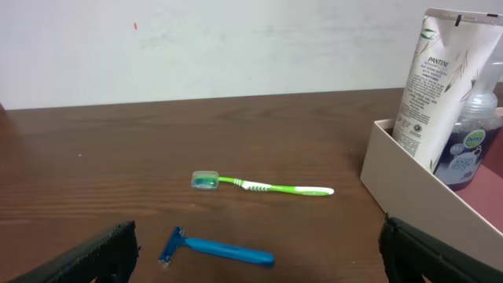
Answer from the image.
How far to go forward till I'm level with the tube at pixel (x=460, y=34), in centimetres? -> 15.9 centimetres
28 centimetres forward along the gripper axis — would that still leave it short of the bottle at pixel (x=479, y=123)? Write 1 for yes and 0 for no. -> 0
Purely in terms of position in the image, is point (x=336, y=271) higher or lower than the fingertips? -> lower
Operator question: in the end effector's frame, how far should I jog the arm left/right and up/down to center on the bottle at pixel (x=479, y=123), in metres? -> right: 0.241 metres, down: 0.027 metres
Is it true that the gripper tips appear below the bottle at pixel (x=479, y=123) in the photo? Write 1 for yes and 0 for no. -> 1
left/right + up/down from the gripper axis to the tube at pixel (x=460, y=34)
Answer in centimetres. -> right: 17.3 centimetres, up: 6.0 centimetres
